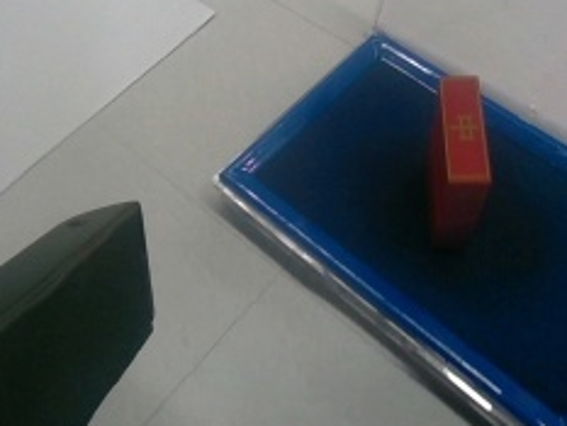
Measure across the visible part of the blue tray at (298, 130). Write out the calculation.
Physical size ≈ 8.3 cm
Edges: (389, 333), (556, 140)
Apparent size = √((556 − 389)² + (333 − 140)²) = 255 px
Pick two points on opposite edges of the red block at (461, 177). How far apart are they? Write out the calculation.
Physical size ≈ 4.7 cm
Edges: (461, 76), (461, 242)
Apparent size = 242 − 76 = 166 px
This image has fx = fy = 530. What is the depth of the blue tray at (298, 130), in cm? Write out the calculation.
Distance from the camera = focal length × physical size ÷ apparent size = 530 × 8.3 ÷ 255 = 17.3 cm
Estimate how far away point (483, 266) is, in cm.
15.8
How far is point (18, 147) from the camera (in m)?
0.204
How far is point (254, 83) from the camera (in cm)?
21.4
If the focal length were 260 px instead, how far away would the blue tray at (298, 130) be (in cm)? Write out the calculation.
Distance from the camera = focal length × physical size ÷ apparent size = 260 × 8.3 ÷ 255 = 8.5 cm
